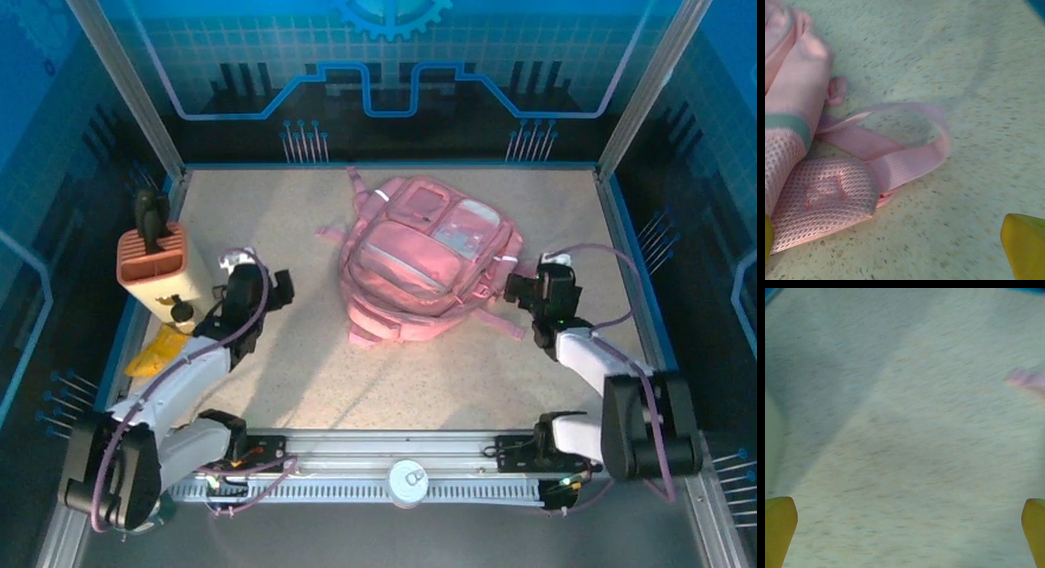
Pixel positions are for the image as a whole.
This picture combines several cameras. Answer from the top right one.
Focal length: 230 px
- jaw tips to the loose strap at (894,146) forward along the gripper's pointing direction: 0.099 m
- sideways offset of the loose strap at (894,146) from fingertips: right by 0.007 m
